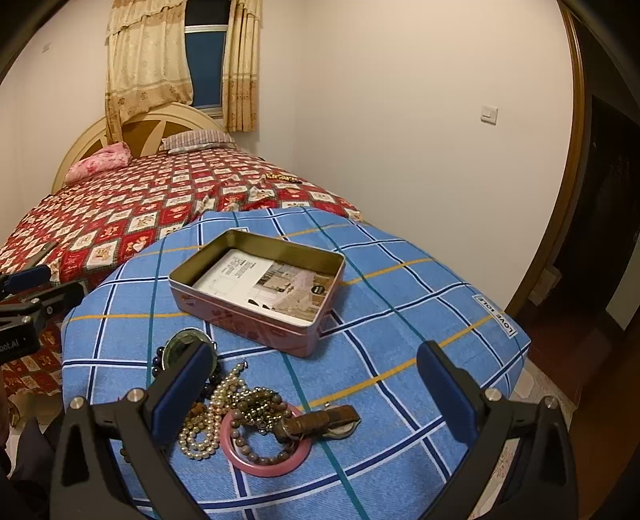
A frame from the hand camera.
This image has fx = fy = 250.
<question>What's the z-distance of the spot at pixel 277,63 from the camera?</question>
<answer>Approx. 181cm.</answer>
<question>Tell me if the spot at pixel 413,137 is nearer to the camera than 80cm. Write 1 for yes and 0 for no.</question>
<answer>0</answer>
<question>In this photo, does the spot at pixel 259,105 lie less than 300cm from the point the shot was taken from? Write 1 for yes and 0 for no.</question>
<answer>1</answer>
